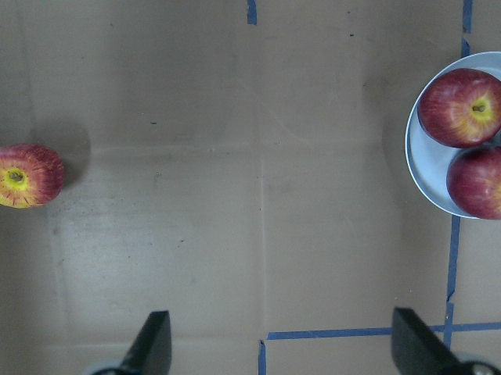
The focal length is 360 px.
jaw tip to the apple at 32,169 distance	31 centimetres
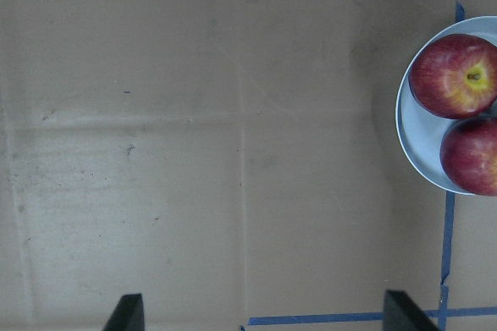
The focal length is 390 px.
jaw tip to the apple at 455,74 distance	30 centimetres
